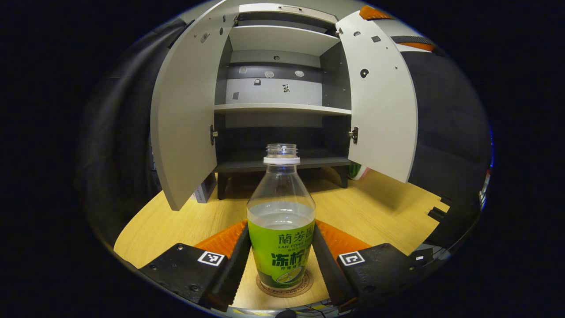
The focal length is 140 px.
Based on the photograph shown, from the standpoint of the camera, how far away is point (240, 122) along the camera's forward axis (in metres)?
0.578

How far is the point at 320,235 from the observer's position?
0.356ft

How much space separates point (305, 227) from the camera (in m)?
0.106

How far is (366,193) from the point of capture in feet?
1.489

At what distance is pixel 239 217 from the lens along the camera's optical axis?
0.344 metres

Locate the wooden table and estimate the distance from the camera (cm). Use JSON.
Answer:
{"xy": [375, 207], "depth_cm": 35.9}

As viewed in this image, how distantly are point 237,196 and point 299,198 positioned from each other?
390 millimetres

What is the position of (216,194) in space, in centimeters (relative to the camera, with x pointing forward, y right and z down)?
(44.9, -23.2, 13.7)

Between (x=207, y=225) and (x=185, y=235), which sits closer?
(x=185, y=235)

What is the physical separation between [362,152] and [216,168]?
44.1cm

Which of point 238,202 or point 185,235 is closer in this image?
point 185,235

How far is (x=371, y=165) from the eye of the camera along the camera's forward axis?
0.357m

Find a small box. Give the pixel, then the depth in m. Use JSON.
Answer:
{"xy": [202, 192], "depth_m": 0.381}

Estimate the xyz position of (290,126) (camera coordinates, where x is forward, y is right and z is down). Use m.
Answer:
(0.625, 0.039, -0.178)

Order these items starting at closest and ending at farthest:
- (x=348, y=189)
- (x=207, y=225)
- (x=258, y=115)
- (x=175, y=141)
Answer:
1. (x=175, y=141)
2. (x=207, y=225)
3. (x=348, y=189)
4. (x=258, y=115)

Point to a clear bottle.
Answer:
(281,221)

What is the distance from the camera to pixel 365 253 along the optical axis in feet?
0.202

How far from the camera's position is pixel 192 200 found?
1.293 feet

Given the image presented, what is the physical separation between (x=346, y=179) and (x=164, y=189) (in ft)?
1.783

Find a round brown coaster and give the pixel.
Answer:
(305, 283)

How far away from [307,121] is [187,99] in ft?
1.774
